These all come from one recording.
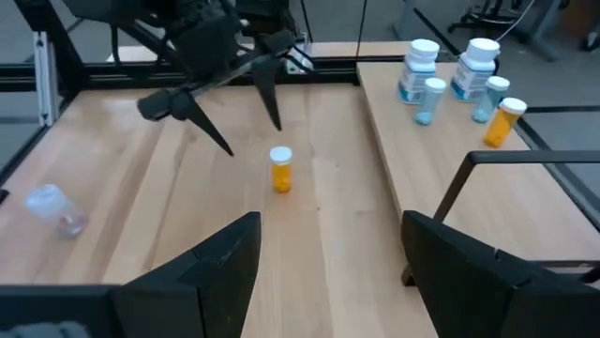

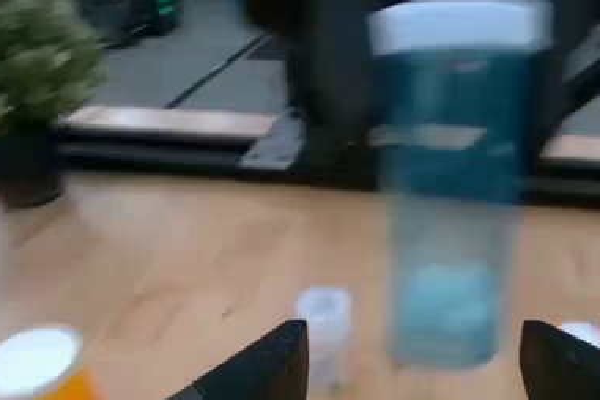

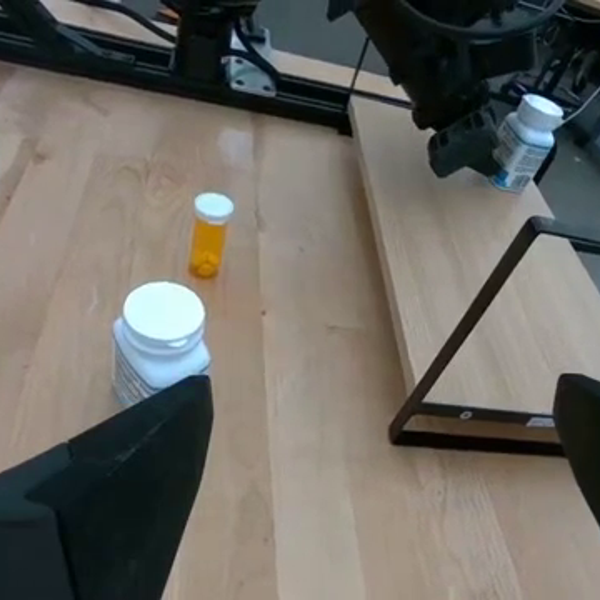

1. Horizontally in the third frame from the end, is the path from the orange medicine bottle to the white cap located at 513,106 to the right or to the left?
right
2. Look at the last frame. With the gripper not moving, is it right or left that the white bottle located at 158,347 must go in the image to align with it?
right
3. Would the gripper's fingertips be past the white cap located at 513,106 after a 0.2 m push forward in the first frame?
No.
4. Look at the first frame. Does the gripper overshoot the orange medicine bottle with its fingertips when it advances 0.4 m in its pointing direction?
Yes.
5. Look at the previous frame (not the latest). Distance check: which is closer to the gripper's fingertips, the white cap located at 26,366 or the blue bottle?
blue bottle
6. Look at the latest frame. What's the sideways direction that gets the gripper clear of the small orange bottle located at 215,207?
right
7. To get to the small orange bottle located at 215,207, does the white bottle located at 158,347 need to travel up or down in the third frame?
up
